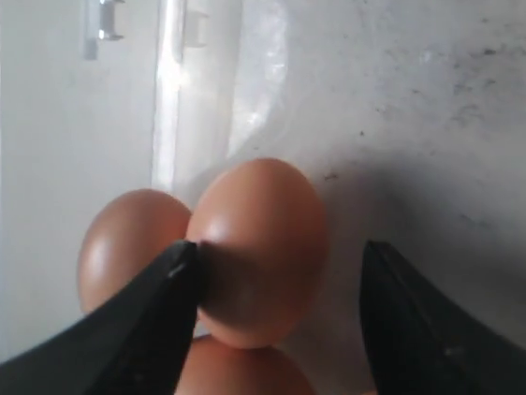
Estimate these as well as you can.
<question>How far would my fingertips travel in a straight line to get to the brown egg at 143,221 in centimetres? Return JSON.</question>
<answer>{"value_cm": 5}</answer>
